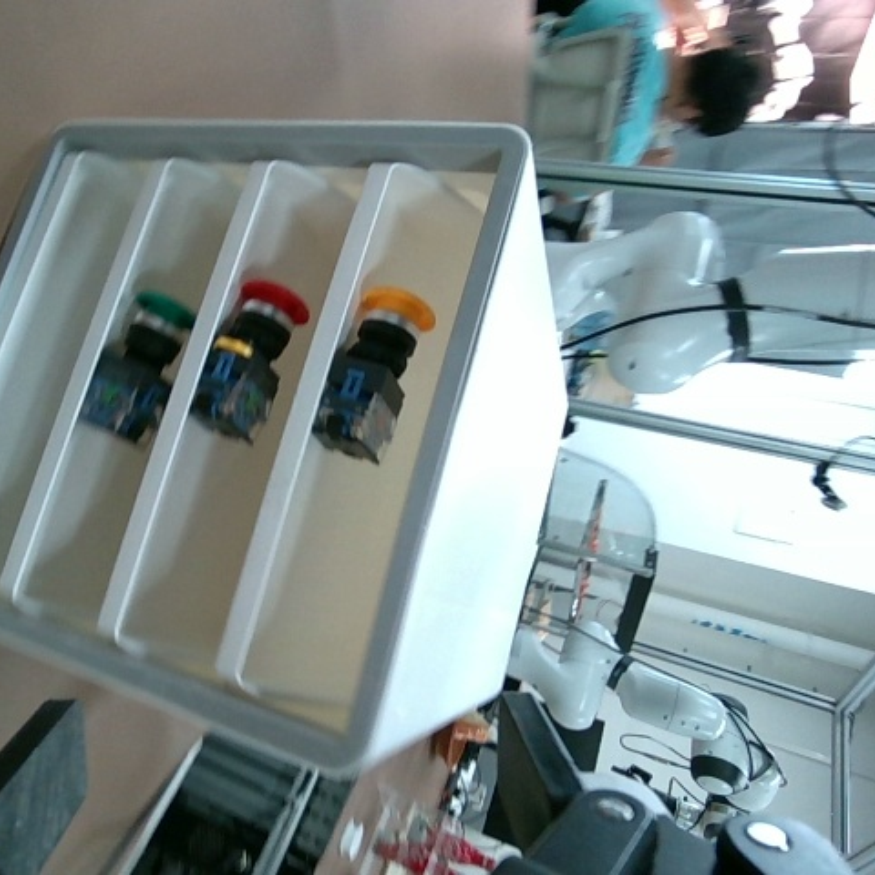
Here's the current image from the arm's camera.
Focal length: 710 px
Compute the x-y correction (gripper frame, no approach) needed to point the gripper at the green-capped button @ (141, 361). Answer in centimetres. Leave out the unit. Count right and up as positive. (-9.6, 8.8)
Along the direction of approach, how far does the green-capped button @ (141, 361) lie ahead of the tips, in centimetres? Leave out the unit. 22.1
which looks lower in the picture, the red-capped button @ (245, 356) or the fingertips the fingertips
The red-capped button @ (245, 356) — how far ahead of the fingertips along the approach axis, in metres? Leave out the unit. 0.189
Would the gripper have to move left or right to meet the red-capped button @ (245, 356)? left
